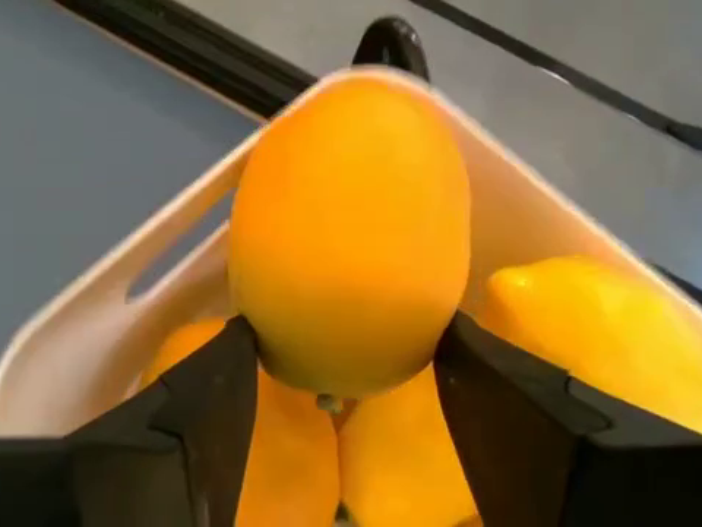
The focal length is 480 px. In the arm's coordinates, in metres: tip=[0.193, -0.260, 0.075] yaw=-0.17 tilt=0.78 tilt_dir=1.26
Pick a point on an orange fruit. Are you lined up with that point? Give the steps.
Orange fruit: at (348, 233)
Going straight down, the gripper lands at: (338, 343)
Offset right in the image ≈ -0.004 m
Offset up in the image ≈ 0.013 m
Image right, in the arm's axes = (cos(yaw), sin(yaw)) = (cos(-0.17), sin(-0.17)) = (0.986, -0.169)
Image up, in the arm's axes = (-sin(yaw), cos(yaw)) = (0.169, 0.986)
Move = offset right × image right + offset up × image up = -0.004 × (0.986, -0.169) + 0.013 × (0.169, 0.986) = (-0.002, 0.013) m
New position = tip + move = (0.193, -0.260) + (-0.002, 0.013) = (0.191, -0.247) m
Distance to move = √((-0.002)² + 0.013²) = 0.013 m
Lined up (within 0.02 m)? 0.013 < 0.02, so yes
